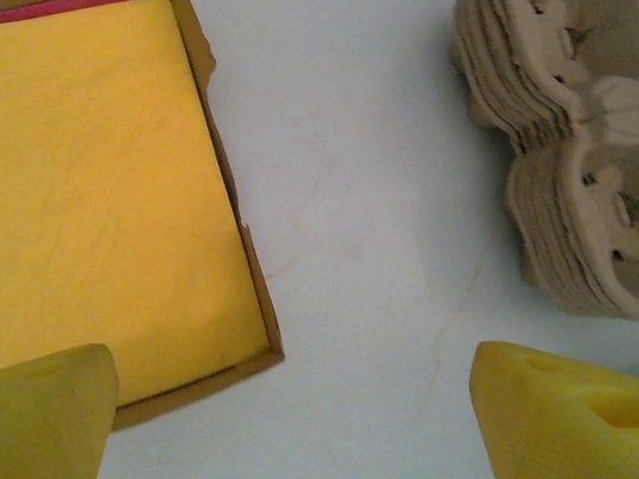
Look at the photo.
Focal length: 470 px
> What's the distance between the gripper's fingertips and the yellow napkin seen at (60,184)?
18.4 centimetres.
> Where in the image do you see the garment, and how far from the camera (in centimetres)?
Not found.
